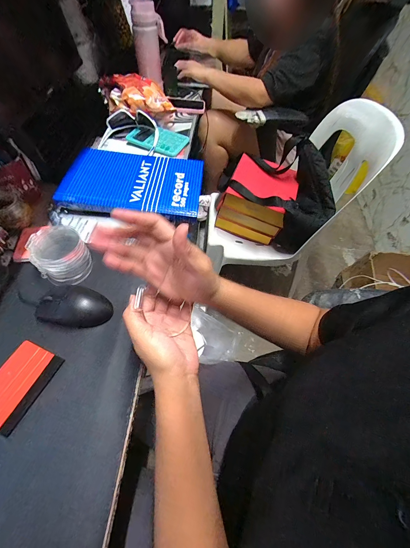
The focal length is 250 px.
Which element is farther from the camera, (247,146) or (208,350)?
(247,146)

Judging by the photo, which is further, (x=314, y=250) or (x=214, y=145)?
(x=314, y=250)

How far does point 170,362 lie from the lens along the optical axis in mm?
270

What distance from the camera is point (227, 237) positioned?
2.925 ft

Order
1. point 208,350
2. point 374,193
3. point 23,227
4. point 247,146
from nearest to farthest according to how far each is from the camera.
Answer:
point 23,227 < point 208,350 < point 247,146 < point 374,193

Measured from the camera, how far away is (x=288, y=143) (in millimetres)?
748

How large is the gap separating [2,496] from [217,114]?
1.10m

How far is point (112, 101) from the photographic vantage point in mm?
675

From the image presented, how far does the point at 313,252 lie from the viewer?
1325mm

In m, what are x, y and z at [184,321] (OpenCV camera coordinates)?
(-0.028, 0.065, 0.341)

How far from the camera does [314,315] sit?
400mm

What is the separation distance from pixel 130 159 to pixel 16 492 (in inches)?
23.21

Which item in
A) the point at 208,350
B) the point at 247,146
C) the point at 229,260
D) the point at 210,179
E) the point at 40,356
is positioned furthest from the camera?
the point at 210,179

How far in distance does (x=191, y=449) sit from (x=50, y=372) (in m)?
0.23

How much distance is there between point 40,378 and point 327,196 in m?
0.83

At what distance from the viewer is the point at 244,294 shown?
349mm

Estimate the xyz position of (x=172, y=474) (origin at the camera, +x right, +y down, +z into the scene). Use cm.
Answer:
(-3.1, 19.6, 24.6)

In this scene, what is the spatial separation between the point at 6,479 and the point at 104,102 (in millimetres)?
855

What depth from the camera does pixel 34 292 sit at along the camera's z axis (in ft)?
1.40

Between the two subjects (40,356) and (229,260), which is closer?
(40,356)

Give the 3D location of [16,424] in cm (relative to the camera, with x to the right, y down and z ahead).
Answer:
(-23.9, 19.1, 31.8)

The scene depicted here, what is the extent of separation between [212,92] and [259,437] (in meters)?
1.09

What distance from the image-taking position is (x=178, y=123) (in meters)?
0.76
